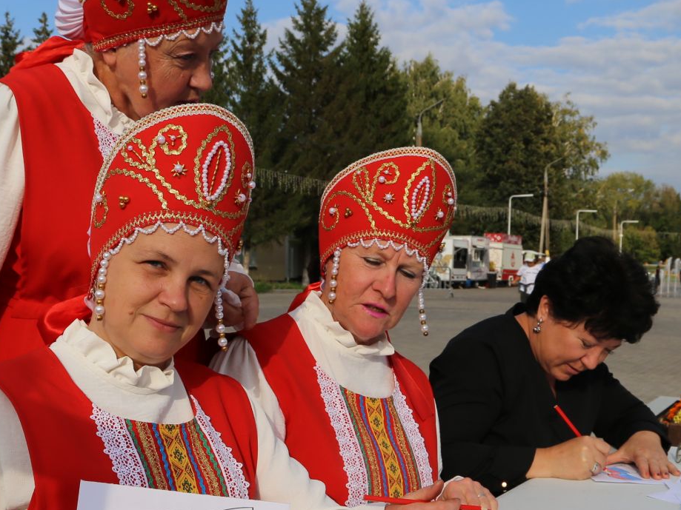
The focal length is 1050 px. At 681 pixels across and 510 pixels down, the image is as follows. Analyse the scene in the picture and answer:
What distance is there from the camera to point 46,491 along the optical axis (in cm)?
187

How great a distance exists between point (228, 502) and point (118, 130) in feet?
3.49

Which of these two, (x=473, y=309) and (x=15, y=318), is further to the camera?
(x=473, y=309)

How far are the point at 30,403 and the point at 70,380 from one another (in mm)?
139

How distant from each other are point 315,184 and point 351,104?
4659 millimetres

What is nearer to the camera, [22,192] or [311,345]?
[22,192]

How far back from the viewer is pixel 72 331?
2112 millimetres

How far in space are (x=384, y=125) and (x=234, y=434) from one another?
4433cm

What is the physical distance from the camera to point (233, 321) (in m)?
2.55

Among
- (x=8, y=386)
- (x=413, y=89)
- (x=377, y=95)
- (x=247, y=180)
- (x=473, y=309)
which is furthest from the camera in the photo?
(x=413, y=89)

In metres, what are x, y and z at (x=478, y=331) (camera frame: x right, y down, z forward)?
(0.52, 0.30, 4.03)

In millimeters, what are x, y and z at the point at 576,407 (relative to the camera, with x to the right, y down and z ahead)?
(954, 620, 4278)

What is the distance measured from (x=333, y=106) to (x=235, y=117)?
137ft

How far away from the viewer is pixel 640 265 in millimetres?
3891

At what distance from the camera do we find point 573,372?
4.06 meters

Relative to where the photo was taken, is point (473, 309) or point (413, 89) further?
point (413, 89)

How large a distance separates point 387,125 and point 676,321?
22855 mm

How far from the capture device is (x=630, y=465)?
391 cm

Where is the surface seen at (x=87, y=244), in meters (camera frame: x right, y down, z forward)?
(-0.58, -0.02, 2.38)

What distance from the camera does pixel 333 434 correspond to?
111 inches

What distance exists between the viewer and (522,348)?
4016mm

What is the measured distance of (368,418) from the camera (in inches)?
115

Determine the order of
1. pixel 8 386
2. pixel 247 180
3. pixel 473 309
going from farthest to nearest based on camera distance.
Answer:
pixel 473 309 → pixel 247 180 → pixel 8 386
